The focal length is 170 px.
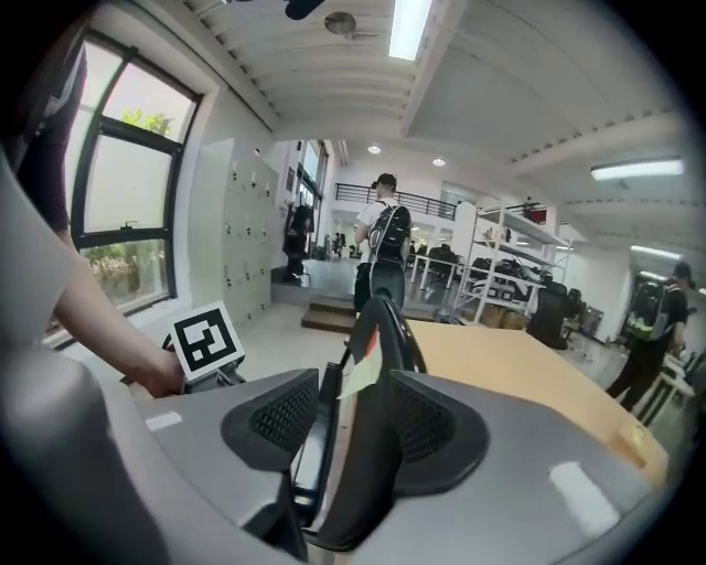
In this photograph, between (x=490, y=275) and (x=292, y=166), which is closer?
(x=490, y=275)

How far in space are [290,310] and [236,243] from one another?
1.26 m

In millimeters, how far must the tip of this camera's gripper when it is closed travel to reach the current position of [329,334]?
1829

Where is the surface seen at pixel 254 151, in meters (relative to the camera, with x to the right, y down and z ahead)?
(-0.916, -1.244, 1.158)

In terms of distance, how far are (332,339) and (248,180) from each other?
1781 mm

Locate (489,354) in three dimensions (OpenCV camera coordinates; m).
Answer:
(0.507, 0.256, 0.496)

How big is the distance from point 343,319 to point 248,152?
201.3 centimetres

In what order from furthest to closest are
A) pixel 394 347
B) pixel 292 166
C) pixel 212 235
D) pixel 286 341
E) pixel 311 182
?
pixel 311 182 > pixel 292 166 > pixel 286 341 > pixel 212 235 > pixel 394 347

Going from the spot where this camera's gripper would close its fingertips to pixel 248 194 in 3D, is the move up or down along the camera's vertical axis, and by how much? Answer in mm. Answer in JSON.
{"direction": "up", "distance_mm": 892}

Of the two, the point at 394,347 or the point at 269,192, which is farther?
the point at 269,192

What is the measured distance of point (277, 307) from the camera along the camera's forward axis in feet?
7.56

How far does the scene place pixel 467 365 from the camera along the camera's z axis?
440 millimetres

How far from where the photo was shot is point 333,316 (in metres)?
2.09

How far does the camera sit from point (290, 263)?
265.3 centimetres

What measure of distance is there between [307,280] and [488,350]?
2.65 m

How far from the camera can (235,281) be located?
1.34 metres

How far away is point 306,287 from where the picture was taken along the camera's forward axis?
8.162 ft

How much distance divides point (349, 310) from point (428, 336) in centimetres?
159.8

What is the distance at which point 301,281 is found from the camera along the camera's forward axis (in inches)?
107.31

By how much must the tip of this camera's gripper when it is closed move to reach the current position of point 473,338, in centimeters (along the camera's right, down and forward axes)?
(51.6, 16.7, 49.4)

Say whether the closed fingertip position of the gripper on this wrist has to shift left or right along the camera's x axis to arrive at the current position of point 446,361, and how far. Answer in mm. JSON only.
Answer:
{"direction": "right", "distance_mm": 297}

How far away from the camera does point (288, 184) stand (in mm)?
2715

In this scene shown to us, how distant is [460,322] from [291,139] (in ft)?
12.10

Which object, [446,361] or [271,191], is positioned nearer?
[446,361]

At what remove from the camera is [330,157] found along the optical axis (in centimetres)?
545.1

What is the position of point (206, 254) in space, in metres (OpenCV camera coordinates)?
(-1.214, -0.264, 1.108)

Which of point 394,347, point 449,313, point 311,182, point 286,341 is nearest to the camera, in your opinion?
point 394,347
